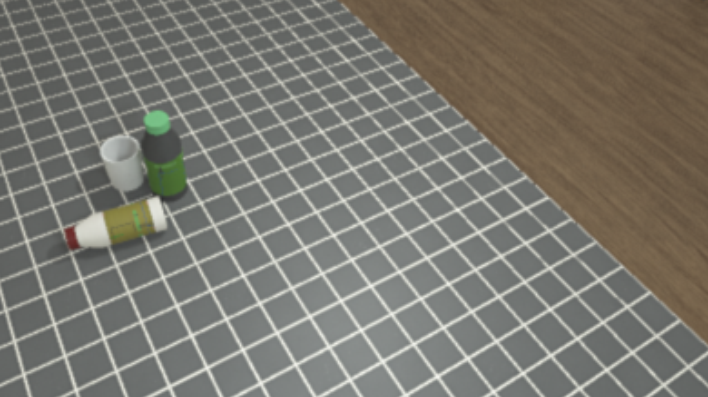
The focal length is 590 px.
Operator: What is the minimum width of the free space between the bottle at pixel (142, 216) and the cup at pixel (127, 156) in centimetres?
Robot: 4.8
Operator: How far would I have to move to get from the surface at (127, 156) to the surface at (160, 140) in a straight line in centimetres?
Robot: 12.4
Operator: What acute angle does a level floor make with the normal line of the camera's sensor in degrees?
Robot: 50
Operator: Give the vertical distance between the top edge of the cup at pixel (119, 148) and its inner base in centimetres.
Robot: 5.9
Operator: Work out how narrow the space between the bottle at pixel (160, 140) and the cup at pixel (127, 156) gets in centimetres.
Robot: 1.2
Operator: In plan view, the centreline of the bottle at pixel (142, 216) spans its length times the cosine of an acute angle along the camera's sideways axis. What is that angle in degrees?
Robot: 26
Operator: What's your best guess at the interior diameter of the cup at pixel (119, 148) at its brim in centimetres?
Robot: 4.7
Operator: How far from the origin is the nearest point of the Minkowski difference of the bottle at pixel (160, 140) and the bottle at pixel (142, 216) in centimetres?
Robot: 1.5
